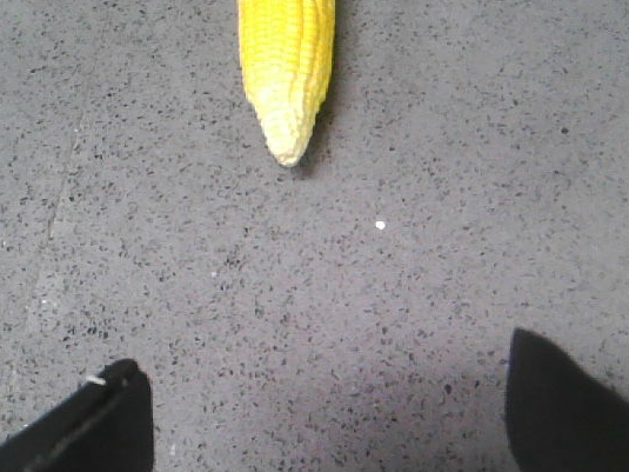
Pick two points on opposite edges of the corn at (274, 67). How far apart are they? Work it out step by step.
Real size: about 4.1 cm
Endpoints: (241, 67), (330, 67)
Size in pixels = 330 - 241 = 89 px
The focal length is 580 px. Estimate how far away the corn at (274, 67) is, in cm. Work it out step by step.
Depth = focal length * real size / size in pixels = 580 * 4.1 / 89 = 26.7 cm
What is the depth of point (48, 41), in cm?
31.5
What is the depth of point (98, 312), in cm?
24.7
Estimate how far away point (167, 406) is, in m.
0.23
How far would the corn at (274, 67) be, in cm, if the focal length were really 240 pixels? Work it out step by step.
Depth = focal length * real size / size in pixels = 240 * 4.1 / 89 = 11.1 cm
